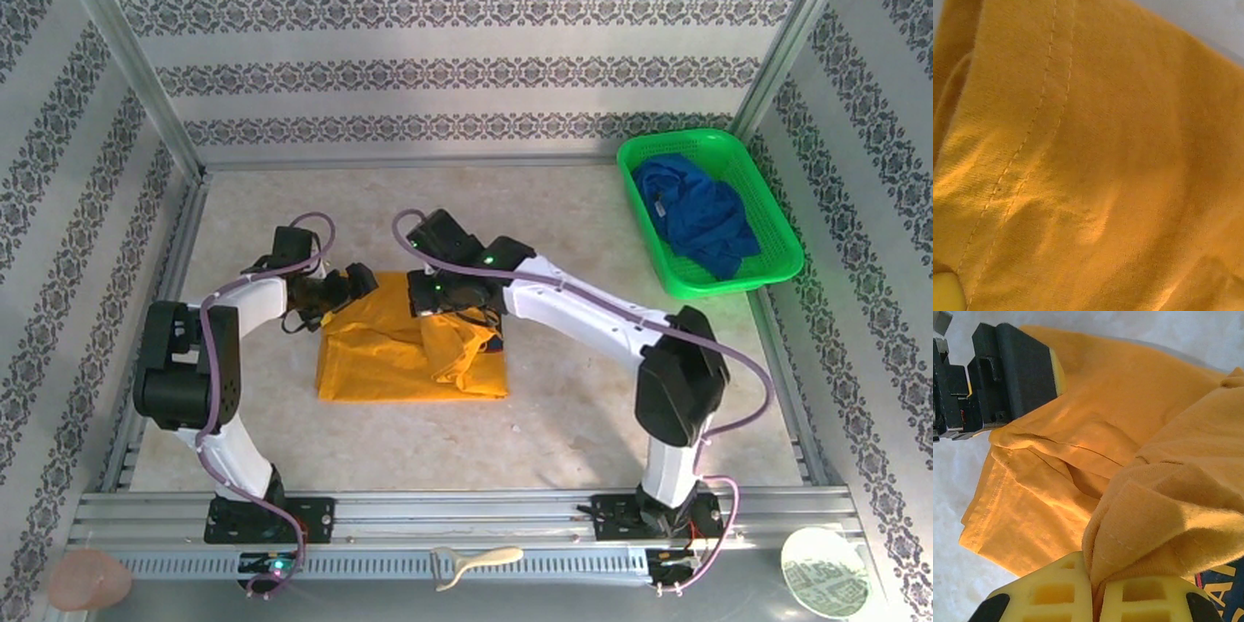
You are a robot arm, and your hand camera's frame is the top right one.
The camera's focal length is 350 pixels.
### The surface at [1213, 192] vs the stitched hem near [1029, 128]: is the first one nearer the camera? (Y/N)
N

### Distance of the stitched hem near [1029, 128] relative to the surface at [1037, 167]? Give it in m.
My estimate is 0.011 m.

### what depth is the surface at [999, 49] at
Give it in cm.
I'd say 8.5 cm.

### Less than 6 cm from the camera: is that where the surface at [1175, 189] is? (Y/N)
N

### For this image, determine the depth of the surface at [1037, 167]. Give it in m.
The depth is 0.093 m.

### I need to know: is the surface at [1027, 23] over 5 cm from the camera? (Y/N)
Y

